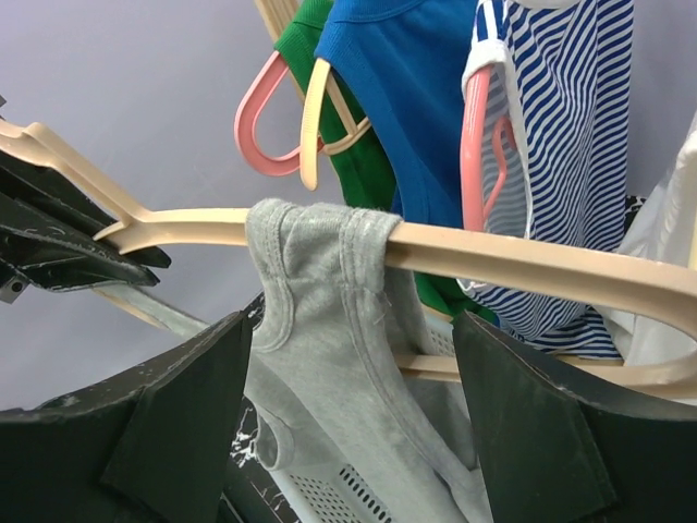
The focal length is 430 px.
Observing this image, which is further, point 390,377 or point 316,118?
point 316,118

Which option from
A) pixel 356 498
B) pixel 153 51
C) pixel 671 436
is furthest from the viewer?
pixel 153 51

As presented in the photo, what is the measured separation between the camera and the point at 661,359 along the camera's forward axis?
24.6cm

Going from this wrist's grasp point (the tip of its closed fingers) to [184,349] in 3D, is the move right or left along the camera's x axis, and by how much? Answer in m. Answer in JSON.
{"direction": "left", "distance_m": 0.041}

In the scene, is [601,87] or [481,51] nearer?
[481,51]

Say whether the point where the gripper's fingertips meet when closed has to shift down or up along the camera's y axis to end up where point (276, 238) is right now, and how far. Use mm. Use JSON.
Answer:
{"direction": "up", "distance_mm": 28}

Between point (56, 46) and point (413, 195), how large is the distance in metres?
0.551

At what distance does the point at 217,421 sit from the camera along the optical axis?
11.5cm

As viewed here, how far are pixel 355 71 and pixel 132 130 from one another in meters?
0.507

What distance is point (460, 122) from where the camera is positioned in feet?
1.274

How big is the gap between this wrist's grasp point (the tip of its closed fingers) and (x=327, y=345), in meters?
0.028

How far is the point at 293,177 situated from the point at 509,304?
0.641 metres

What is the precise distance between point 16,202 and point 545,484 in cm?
26.0

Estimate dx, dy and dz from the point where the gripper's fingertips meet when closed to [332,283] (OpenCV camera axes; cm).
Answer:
(-0.5, -1.3, -0.7)

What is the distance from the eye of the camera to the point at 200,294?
2.737 ft

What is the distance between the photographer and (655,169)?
63.1cm

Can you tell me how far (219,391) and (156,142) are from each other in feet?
2.259

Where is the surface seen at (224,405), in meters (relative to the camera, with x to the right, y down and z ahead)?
(-0.036, 0.040, 0.121)

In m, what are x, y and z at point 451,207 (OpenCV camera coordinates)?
(0.094, -0.056, 0.405)

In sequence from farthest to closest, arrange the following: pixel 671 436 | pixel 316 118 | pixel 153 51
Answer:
pixel 153 51 > pixel 316 118 > pixel 671 436

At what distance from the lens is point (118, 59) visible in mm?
624

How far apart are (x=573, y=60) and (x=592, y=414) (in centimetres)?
29.5

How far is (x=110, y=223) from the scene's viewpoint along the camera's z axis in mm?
233

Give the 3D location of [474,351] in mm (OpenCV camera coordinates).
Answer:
(35, 25, 124)

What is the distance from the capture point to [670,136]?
58.2cm

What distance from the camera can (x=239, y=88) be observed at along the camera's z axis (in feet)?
2.477

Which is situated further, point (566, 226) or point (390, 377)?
point (566, 226)
